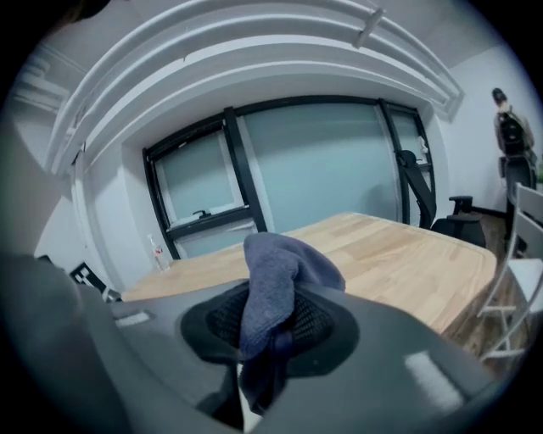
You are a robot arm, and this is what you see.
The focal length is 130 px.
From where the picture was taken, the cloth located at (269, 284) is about 79 mm away.
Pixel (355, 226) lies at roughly 546 mm from the camera.
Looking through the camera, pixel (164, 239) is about 1002 mm away.
